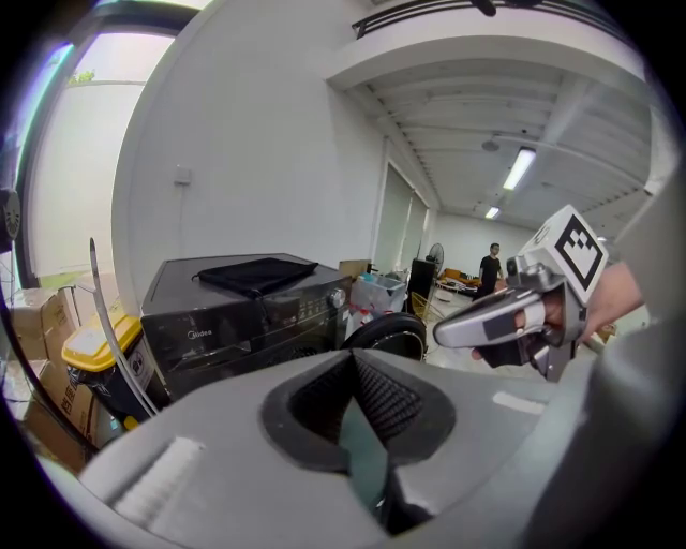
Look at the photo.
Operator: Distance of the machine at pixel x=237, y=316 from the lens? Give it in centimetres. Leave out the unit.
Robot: 27.6
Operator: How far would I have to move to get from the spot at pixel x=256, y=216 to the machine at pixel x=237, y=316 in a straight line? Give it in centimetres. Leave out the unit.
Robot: 85.7
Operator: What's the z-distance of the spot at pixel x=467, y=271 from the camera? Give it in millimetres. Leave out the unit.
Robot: 4563
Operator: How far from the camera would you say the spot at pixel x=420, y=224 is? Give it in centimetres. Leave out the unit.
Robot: 425.5
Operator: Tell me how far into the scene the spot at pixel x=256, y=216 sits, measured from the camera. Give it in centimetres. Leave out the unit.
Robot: 91.2
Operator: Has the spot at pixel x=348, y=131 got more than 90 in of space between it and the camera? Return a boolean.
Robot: False
